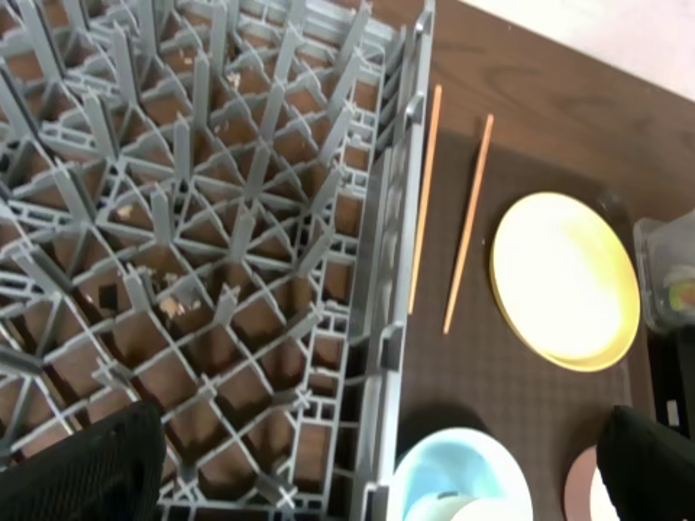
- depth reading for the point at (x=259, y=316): 36.9 cm.
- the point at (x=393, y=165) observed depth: 37.8 cm.
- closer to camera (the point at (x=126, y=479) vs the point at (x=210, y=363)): The point at (x=126, y=479).
